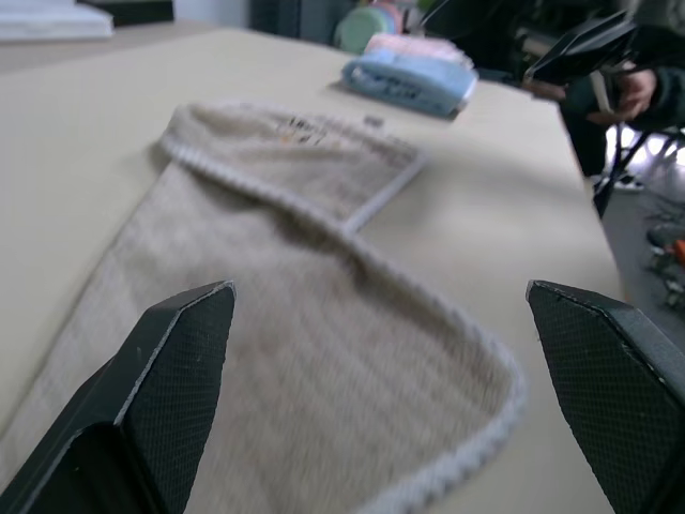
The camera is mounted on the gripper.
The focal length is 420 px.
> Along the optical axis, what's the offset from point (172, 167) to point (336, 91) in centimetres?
27 cm.
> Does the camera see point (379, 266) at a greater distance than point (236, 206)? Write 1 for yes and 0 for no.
0
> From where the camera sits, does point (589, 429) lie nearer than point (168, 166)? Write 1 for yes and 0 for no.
1
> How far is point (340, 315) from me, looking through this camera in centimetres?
21 cm.
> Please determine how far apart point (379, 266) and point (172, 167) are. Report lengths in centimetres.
18 cm.
